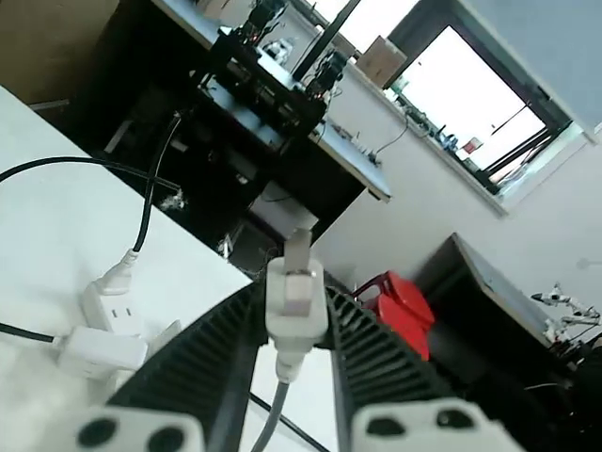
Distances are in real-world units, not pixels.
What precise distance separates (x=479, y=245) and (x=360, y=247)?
523 mm

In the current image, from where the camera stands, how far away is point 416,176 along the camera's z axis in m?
1.91

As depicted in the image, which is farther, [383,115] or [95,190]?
[383,115]

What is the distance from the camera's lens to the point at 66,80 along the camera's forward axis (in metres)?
1.40

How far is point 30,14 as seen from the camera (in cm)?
106.4

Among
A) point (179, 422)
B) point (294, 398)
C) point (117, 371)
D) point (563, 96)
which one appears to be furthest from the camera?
point (563, 96)

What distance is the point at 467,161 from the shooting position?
1942 mm

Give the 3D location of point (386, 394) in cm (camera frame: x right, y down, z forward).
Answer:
(1.8, 3.4, 8.5)

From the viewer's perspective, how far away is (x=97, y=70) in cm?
151.5

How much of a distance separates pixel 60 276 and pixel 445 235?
180.9cm

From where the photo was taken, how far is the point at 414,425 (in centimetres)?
7.5

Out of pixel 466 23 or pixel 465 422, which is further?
pixel 466 23

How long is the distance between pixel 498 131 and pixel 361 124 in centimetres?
59.6

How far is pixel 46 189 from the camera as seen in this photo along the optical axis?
0.42 meters

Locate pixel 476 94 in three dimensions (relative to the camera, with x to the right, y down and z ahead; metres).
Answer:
(0.798, -0.553, 1.891)

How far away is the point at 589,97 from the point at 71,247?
2.01 metres

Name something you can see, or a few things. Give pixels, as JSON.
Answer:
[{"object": "white two-prong plug", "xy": [293, 283]}]

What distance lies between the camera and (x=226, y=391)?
8.4 cm
